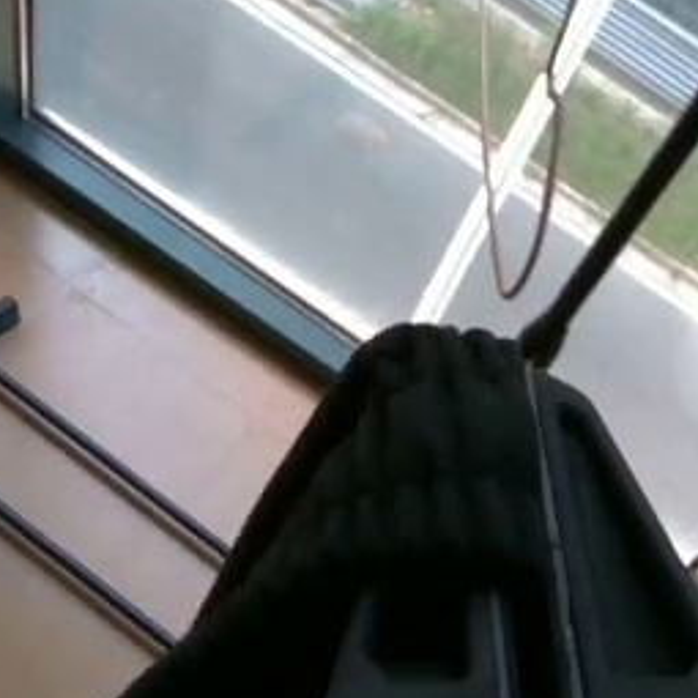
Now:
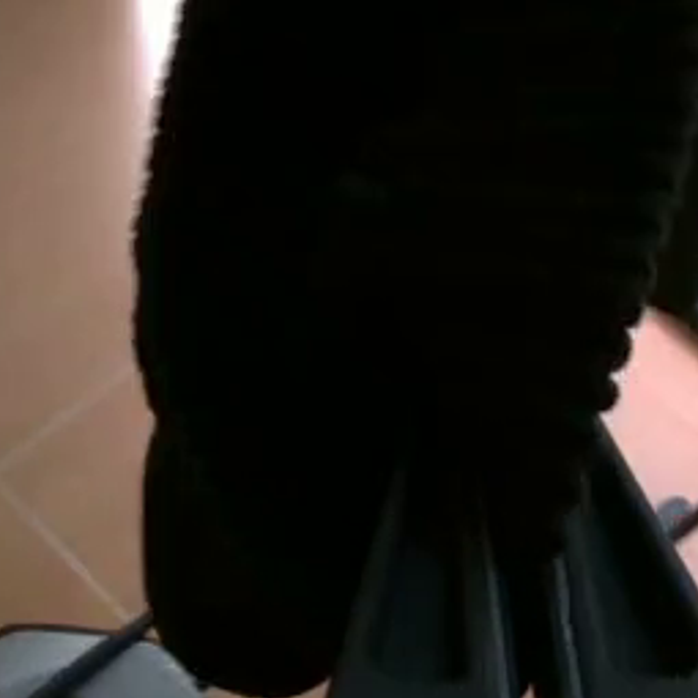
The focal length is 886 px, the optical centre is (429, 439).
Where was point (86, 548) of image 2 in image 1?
out of view
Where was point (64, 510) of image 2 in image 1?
out of view
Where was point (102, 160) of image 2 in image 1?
out of view
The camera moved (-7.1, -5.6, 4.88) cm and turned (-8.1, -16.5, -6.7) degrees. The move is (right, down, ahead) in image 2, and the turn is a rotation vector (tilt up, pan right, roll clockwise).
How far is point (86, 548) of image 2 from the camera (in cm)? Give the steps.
Same point in image 1: out of view, so can't triangulate
Estimated depth ~ 116.7 cm
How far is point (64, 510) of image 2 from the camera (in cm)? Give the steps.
Same point in image 1: out of view, so can't triangulate
Estimated depth ~ 118.1 cm
